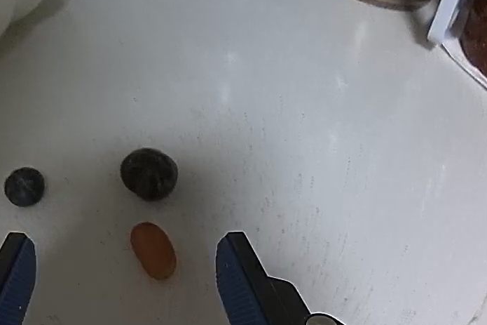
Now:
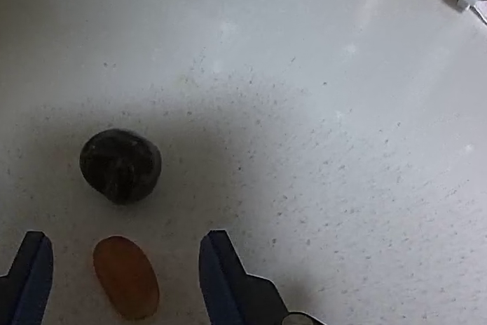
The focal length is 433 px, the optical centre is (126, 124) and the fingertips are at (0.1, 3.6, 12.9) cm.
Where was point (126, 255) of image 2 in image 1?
[155, 236]
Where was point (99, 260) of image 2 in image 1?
[135, 241]
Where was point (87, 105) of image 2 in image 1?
[121, 129]
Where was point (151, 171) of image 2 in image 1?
[170, 178]
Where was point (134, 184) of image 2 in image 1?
[159, 187]
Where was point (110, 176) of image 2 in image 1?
[142, 182]
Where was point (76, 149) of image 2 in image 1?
[117, 163]
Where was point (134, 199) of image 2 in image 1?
[159, 198]
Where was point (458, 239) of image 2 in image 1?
[417, 235]
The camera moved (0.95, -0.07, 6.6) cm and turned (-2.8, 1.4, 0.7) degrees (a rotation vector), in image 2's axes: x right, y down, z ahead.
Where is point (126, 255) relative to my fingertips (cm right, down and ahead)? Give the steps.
Same point in image 1: (155, 236)
Lens distortion: small
With the camera's turn undone = (155, 236) rotated by (2.8, -1.4, -0.7) degrees = (145, 213)
Disparity in y = 213 - 255 = -42 px
Pixels from centre = 213 - 124 = 89 px
Depth = (focal length * move down - pixels from centre * move ahead) / disparity = (433 * (-0.07) - 89 * 6.6) / (-42) = (-30.31 - 587.4) / (-42) = -617.71 / (-42) = 14.7 cm
Right of the camera ~ 0.0 cm
Down from the camera ~ 4.6 cm
Offset = (right, down, depth) - fingertips = (0.0, 4.6, 14.7) - (0.1, 3.6, 12.9) = (-0.1, 1.0, 1.8) cm
Would closing now pinch that exact spot? maybe
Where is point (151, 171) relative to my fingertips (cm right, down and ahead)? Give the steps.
Same point in image 1: (170, 178)
Lens distortion: small
With the camera's turn undone = (170, 178) rotated by (2.8, -1.4, -0.7) degrees = (160, 156)
Disparity in y = 156 - 171 = -15 px
Pixels from centre = 156 - 124 = 32 px
Depth = (focal length * move down - pixels from centre * move ahead) / disparity = (433 * (-0.07) - 32 * 6.6) / (-15) = (-30.31 - 211.2) / (-15) = -241.51 / (-15) = 16.1 cm
Right of the camera = (x - centre x) * depth / focal length = (151 - 126) * 16.1 / 433 = 0.9 cm
Down from the camera = (y - centre y) * depth / focal length = (171 - 124) * 16.1 / 433 = 1.7 cm
Offset = (right, down, depth) - fingertips = (0.9, 1.7, 16.1) - (0.1, 3.6, 12.9) = (0.8, -1.9, 3.2) cm
Would closing now pinch that exact spot? no
